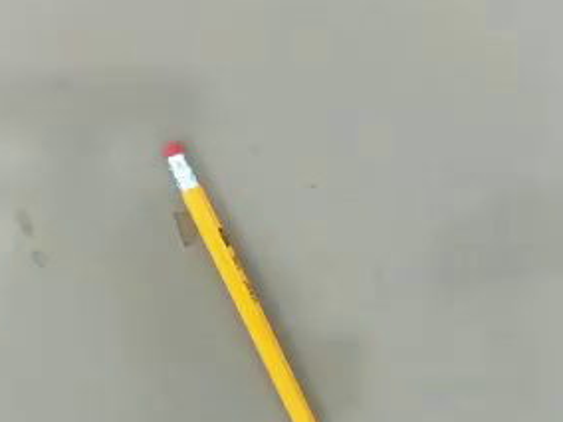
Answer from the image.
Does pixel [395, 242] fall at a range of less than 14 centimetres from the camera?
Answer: No
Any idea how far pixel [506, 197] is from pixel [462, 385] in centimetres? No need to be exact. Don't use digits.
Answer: Seven centimetres
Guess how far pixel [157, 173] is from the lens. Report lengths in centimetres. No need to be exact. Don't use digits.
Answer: Twenty-five centimetres
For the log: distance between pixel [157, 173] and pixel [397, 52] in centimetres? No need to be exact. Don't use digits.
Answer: Nine centimetres
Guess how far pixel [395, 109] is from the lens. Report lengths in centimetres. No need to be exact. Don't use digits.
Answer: Twenty-five centimetres
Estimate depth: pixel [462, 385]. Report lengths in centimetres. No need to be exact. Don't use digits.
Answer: Twenty-six centimetres
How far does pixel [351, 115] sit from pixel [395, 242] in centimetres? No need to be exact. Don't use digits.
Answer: Five centimetres
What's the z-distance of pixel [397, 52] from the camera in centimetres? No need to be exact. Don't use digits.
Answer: Twenty-five centimetres
